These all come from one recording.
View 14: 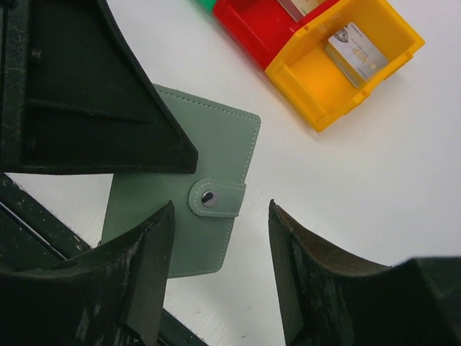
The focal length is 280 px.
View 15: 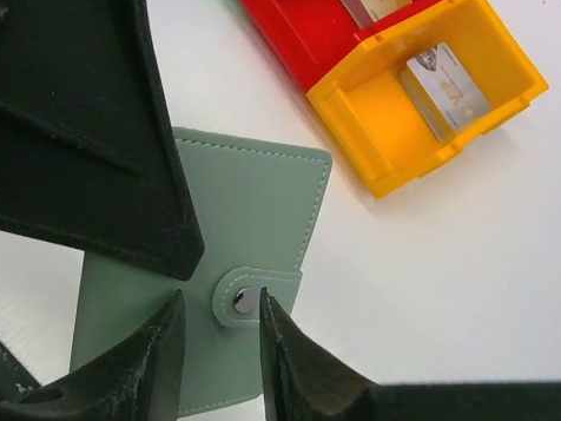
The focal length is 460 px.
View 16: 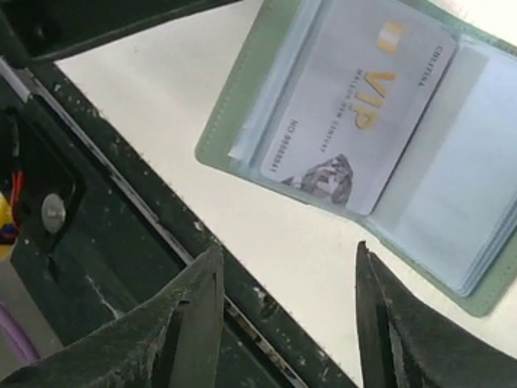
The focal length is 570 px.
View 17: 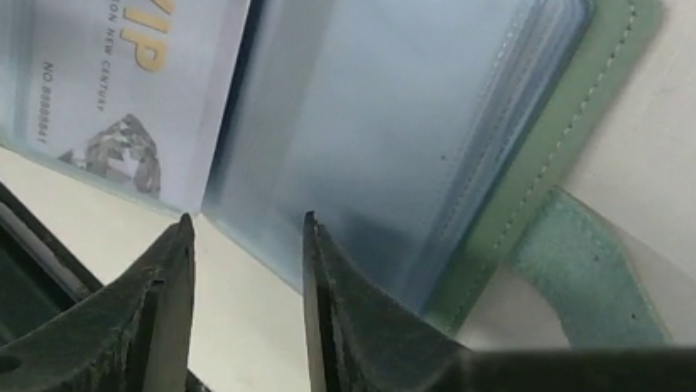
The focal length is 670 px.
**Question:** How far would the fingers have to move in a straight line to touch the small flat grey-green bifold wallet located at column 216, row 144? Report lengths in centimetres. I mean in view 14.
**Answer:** 3.8 cm

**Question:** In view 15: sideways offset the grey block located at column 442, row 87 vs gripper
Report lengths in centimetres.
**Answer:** 21.0 cm to the right

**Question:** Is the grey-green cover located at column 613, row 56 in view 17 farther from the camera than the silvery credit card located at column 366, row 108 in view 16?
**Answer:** no

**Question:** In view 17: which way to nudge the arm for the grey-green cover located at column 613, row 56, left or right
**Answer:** right

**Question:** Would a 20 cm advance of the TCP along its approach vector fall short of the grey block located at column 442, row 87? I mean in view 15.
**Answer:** yes

